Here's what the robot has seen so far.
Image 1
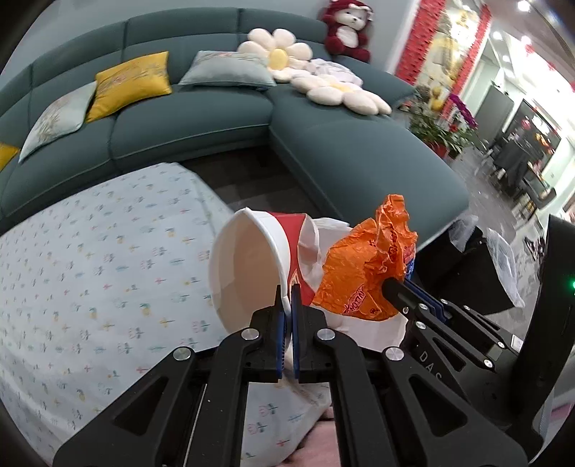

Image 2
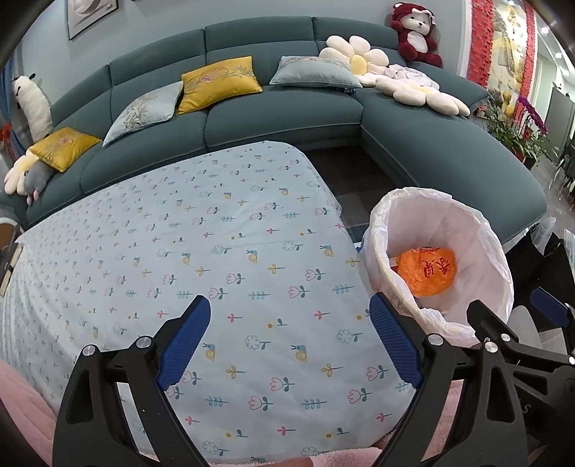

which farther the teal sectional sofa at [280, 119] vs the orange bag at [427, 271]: the teal sectional sofa
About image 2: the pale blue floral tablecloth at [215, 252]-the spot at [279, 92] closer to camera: the pale blue floral tablecloth at [215, 252]
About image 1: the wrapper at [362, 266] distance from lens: 17.9 cm
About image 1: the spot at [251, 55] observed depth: 85.9 cm
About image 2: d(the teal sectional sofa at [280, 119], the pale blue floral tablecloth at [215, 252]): 71.9 cm
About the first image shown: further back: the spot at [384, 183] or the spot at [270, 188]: the spot at [270, 188]
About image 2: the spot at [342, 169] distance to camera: 115.8 cm
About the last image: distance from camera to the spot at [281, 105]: 82.0 cm
